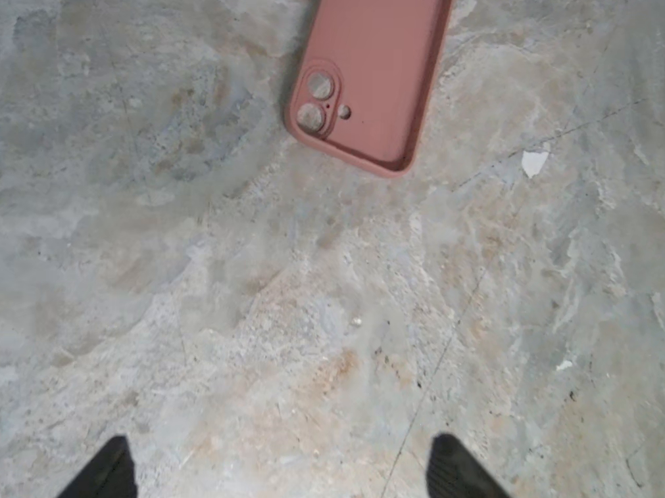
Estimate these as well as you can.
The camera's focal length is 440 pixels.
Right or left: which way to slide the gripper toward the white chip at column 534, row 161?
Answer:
Right.
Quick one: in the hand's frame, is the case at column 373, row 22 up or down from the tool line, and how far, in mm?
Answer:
61 mm up.
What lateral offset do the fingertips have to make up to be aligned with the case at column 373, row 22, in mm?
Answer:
57 mm to the right.
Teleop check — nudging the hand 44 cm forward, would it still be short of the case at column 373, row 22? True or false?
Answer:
False.
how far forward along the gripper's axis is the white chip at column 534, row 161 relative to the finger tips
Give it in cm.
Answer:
18.6 cm.
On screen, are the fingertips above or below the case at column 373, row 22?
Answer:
Below.
